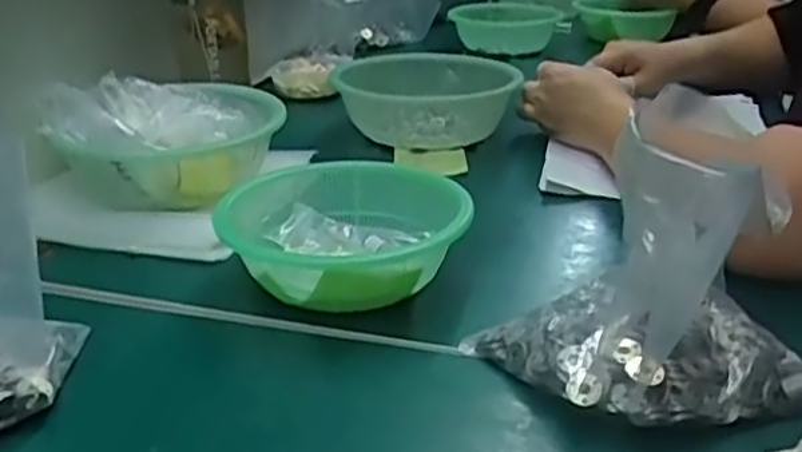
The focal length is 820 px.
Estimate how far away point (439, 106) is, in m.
0.830
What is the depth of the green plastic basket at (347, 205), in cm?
54.6
